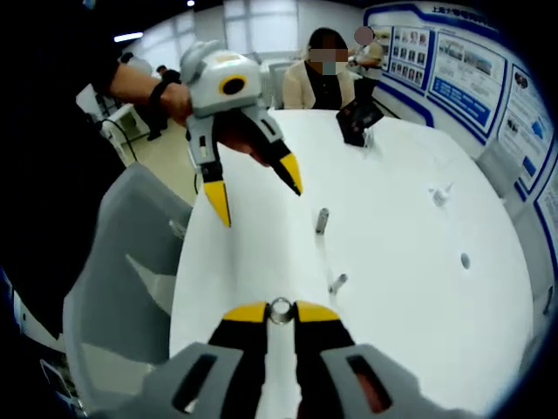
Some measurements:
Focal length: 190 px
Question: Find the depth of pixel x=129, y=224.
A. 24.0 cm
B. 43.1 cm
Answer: A

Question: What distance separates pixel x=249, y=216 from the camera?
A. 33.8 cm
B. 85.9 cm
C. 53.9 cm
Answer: A

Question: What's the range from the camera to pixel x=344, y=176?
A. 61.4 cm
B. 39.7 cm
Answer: B

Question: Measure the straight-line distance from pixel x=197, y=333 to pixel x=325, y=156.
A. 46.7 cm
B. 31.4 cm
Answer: A

